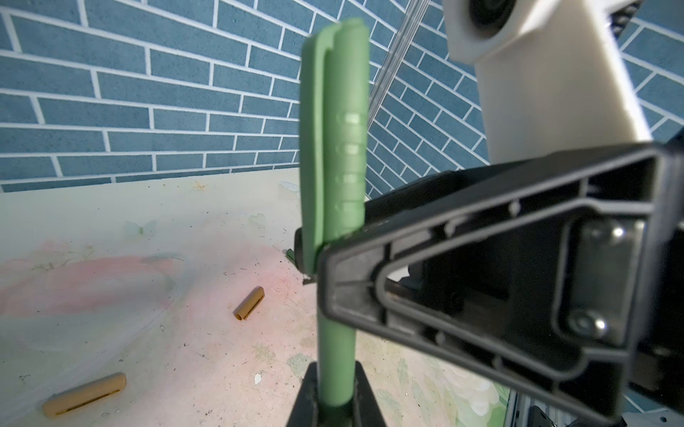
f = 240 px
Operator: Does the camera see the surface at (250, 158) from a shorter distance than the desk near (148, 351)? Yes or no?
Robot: No.
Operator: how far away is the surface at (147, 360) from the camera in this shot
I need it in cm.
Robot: 27.9 centimetres.
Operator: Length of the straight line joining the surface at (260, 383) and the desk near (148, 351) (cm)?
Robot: 14.0 centimetres.
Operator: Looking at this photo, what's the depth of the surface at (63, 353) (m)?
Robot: 0.255 metres.
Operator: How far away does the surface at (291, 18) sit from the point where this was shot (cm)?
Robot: 43.8 centimetres.
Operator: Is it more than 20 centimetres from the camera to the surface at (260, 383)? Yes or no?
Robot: Yes.
